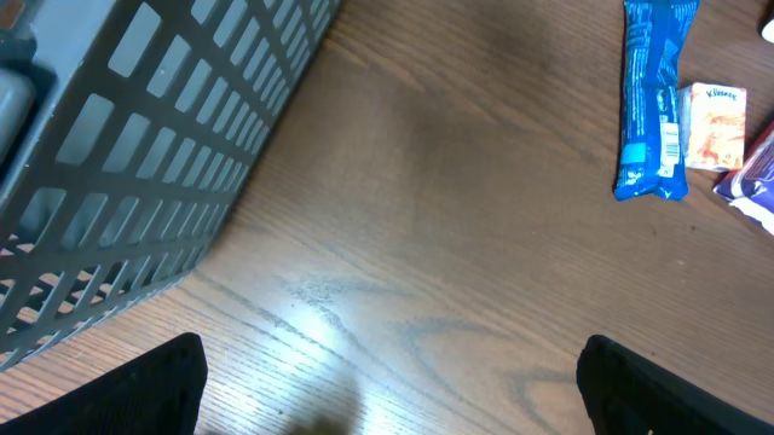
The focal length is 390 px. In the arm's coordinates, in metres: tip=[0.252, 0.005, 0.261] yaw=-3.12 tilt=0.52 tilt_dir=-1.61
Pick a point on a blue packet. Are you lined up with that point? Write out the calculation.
Blue packet: pixel (659, 18)
Where the gripper would land: (378, 273)
Gap right in the image: about 0.256 m
Gap up in the image: about 0.238 m
Image right, in the arm's axes = (cos(yaw), sin(yaw)) = (cos(-3.12), sin(-3.12)) = (-1.000, -0.022)
Image up, in the arm's axes = (-sin(yaw), cos(yaw)) = (0.022, -1.000)
Move = gap right * image right + gap up * image up = 0.256 * (-1.000, -0.022) + 0.238 * (0.022, -1.000) = (-0.251, -0.244) m
Goal = tip + move = (0.252, 0.005) + (-0.251, -0.244) = (0.001, -0.239) m
Distance to move = sqrt((-0.251)^2 + (-0.244)^2) = 0.350 m
Lined up (within 0.02 m)? 0.350 >= 0.02, so no
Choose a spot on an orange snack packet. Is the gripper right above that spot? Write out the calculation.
Orange snack packet: pixel (714, 104)
Where the gripper would land: (378, 273)
Gap right in the image: about 0.302 m
Gap up in the image: about 0.157 m
Image right, in the arm's axes = (cos(yaw), sin(yaw)) = (cos(-3.12), sin(-3.12)) = (-1.000, -0.022)
Image up, in the arm's axes = (-sin(yaw), cos(yaw)) = (0.022, -1.000)
Move = gap right * image right + gap up * image up = 0.302 * (-1.000, -0.022) + 0.157 * (0.022, -1.000) = (-0.299, -0.164) m
Goal = tip + move = (0.252, 0.005) + (-0.299, -0.164) = (-0.047, -0.159) m
Distance to move = sqrt((-0.299)^2 + (-0.164)^2) = 0.341 m
Lined up (within 0.02 m)? 0.341 >= 0.02, so no
